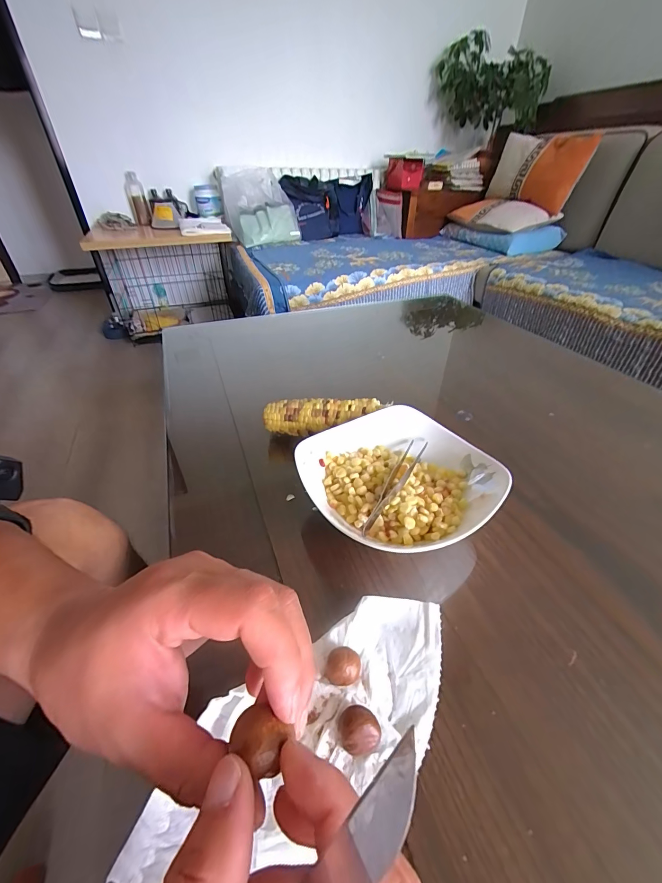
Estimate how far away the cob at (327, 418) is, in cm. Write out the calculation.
Edge pixels: (263, 412), (391, 405)
Actual size across the line of sight ≈ 16.4 cm
Apparent size = √((391 − 263)² + (412 − 405)²) = 128 px
Focal length ≈ 350 px
Distance = focal length × actual size ÷ apparent size = 350 × 16.4 ÷ 128 = 44.8 cm
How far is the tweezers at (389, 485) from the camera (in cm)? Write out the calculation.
Edge pixels: (424, 441), (364, 535)
Actual size across the line of sight ≈ 11.3 cm
Apparent size = √((424 − 364)² + (535 − 441)²) = 112 px
Distance = focal length × actual size ÷ apparent size = 350 × 11.3 ÷ 112 = 35.3 cm
